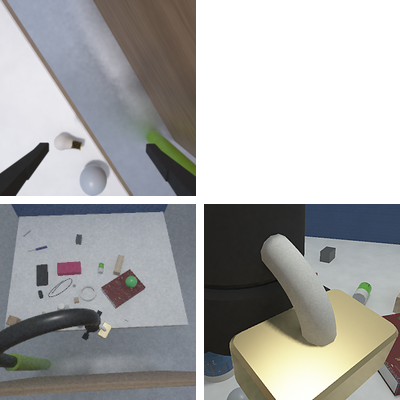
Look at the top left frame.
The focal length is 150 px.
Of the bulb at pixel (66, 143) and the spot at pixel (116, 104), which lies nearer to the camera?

the bulb at pixel (66, 143)

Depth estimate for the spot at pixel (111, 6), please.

about 57.8cm

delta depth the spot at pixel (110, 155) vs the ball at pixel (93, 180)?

about 70.7cm

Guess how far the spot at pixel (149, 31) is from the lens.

about 42.4cm

